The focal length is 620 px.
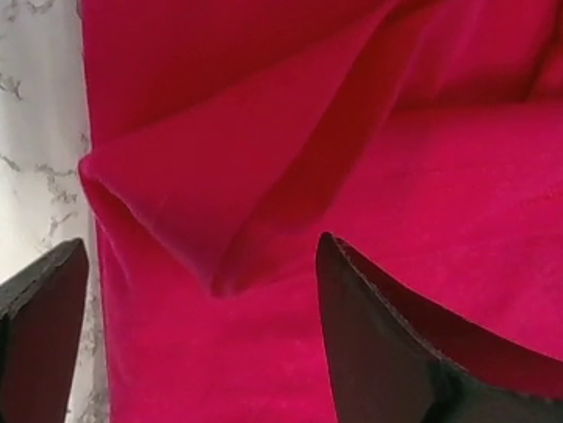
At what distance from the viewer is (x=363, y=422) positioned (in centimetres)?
11.3

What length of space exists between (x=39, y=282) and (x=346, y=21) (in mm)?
101

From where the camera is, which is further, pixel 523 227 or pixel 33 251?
pixel 523 227

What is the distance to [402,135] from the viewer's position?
0.172 meters

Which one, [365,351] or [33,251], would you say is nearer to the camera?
[365,351]

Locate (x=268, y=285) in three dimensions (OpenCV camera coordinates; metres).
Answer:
(-0.005, 0.023, 0.191)

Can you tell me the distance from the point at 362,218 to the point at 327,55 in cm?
5.1

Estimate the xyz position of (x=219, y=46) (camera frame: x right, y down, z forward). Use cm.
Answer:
(-1.6, -4.2, 15.4)

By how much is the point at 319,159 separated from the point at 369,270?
1.59 inches

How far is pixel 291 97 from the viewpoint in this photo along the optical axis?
5.96 inches

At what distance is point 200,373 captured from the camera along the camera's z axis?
7.94 inches

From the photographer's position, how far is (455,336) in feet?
0.303

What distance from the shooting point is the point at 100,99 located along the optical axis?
0.152 m

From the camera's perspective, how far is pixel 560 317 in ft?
0.803

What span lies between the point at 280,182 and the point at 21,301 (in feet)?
0.239

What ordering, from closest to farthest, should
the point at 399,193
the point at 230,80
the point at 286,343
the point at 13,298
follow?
the point at 13,298
the point at 230,80
the point at 399,193
the point at 286,343

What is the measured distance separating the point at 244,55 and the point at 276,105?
17 millimetres

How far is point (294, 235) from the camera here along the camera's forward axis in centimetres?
15.9

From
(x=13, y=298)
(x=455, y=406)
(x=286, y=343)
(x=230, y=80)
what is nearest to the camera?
(x=455, y=406)

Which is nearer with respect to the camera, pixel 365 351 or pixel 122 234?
pixel 365 351

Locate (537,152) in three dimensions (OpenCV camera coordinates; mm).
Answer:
(75, -18, 190)

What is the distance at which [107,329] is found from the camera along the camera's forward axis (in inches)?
7.17

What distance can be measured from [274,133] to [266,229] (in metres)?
0.024
